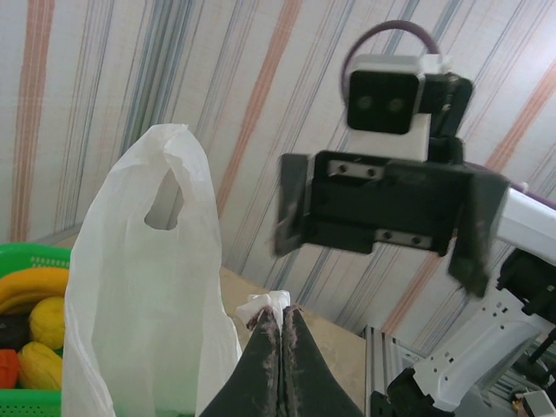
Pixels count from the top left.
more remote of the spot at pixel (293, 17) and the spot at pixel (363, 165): spot at pixel (293, 17)
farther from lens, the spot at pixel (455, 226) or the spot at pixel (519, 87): spot at pixel (519, 87)
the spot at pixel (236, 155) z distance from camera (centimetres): 83.6
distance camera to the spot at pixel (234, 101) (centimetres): 80.1
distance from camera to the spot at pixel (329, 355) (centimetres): 72.1
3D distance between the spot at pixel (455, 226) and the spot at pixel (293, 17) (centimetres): 65.7
